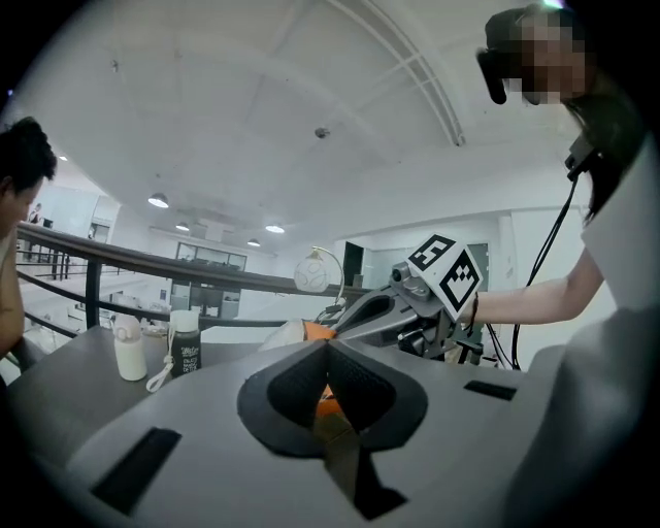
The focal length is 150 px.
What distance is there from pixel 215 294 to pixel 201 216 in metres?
3.01

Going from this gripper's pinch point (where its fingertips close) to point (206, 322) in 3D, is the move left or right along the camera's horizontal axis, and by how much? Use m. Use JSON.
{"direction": "left", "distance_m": 0.522}

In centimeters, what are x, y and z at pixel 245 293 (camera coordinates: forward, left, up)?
(541.2, 310.1, -109.5)

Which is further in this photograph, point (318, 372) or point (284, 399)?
point (318, 372)

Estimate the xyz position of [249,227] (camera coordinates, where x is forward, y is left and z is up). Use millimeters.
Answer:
(5501, 3034, 1422)

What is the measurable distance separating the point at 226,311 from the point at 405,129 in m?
7.19

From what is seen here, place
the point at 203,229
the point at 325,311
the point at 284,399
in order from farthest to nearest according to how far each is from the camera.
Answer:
the point at 203,229
the point at 325,311
the point at 284,399

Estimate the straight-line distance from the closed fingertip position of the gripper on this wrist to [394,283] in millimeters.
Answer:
133

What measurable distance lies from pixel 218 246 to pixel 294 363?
6.91 metres

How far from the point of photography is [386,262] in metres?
4.68

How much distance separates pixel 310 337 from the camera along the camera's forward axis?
156mm

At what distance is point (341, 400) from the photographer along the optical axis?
3.26 inches

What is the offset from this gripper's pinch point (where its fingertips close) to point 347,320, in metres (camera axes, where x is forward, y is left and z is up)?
(0.095, -0.018, -0.023)

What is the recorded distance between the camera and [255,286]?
25.23 inches

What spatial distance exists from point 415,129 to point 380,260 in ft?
11.97

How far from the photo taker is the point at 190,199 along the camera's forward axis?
384.6 cm

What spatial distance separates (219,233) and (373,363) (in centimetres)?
654.4

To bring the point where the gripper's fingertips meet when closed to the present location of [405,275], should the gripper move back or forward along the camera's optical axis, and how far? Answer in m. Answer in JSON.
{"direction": "forward", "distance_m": 0.082}

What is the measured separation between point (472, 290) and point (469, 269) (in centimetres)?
2.6

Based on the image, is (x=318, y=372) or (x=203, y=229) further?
(x=203, y=229)

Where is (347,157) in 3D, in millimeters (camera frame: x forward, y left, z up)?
(2778, -380, 2179)

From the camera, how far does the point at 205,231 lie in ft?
15.83

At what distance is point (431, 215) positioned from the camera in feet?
6.97

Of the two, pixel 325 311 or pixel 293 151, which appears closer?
pixel 325 311

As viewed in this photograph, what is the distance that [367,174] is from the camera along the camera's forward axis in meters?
3.16

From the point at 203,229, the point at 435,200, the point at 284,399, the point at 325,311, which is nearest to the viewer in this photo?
the point at 284,399

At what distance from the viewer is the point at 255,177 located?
3393 millimetres
